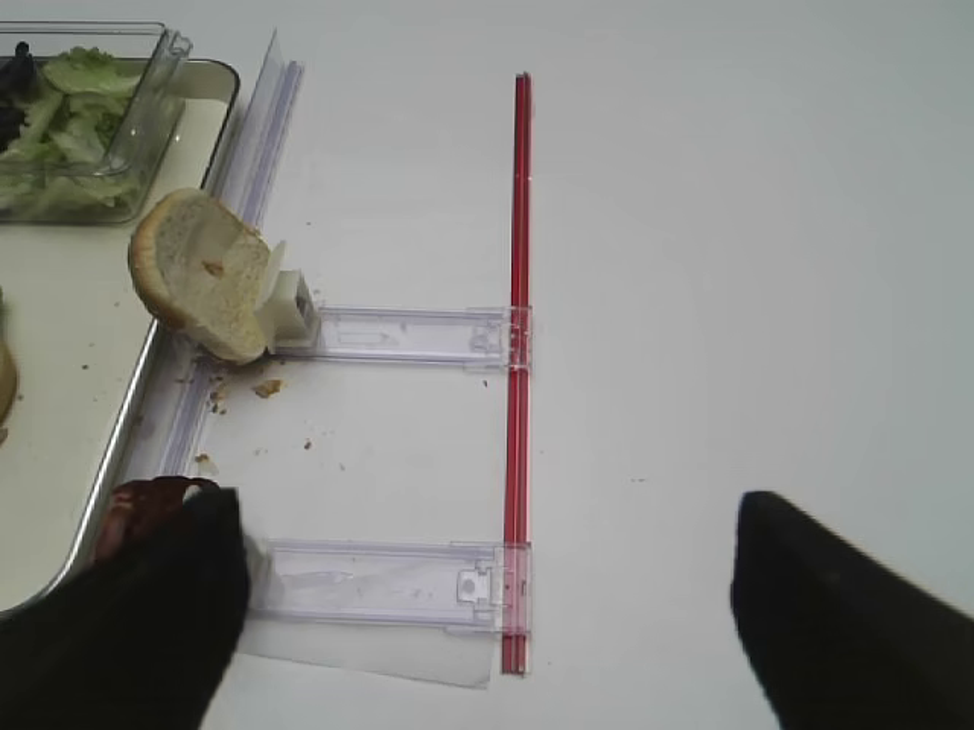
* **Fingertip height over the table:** 8.5 inches
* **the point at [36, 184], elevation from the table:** 1.1 inches
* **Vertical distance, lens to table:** 13.1 inches
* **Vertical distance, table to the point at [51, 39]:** 1.1 inches
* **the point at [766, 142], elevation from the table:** 0.0 inches
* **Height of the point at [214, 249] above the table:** 2.0 inches
